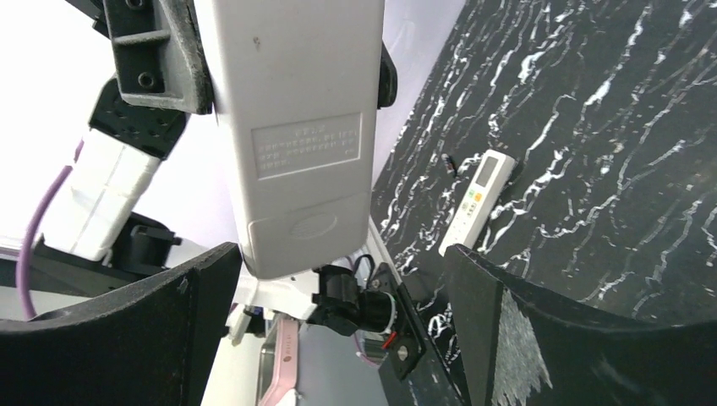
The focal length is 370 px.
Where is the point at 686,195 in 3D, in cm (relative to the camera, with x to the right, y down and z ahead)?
(24.6, -0.8, 27.2)

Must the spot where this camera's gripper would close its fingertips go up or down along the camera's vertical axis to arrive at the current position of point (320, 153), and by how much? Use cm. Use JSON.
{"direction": "up", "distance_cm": 3.5}

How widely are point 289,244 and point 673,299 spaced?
28.7 cm

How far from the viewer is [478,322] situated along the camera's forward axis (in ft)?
0.350

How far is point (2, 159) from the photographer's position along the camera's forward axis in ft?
2.088

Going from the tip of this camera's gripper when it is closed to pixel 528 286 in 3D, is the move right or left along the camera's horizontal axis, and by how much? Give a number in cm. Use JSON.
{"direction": "right", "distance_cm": 5.3}

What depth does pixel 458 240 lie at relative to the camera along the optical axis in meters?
0.463

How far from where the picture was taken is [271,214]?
0.414 feet

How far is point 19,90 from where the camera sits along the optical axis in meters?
0.593

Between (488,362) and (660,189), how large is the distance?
285 mm

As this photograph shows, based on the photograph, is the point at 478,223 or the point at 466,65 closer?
the point at 478,223

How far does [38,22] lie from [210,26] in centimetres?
69.1

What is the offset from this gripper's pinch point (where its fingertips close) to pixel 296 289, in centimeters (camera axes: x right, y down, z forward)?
(-7.5, 9.2, 33.7)

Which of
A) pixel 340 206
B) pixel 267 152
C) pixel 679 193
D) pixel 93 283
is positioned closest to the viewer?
pixel 267 152

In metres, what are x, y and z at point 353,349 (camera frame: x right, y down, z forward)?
(-0.011, 0.263, 0.673)

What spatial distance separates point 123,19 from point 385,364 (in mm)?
547

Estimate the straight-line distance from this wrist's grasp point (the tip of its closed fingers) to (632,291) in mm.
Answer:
267

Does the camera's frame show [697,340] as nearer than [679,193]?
Yes

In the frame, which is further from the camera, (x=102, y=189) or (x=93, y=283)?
(x=93, y=283)

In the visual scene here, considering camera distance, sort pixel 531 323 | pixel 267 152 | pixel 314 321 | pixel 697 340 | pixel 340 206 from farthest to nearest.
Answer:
pixel 314 321, pixel 340 206, pixel 267 152, pixel 531 323, pixel 697 340

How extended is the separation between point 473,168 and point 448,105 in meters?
0.157

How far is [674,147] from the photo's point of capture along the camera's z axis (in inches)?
11.35

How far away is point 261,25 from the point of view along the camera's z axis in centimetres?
9.6

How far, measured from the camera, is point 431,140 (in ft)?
2.073

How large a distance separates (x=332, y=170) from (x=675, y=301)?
0.927 ft

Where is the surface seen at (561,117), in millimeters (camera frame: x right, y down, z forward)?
(220, -97, 396)

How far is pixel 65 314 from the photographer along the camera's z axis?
3.01 inches
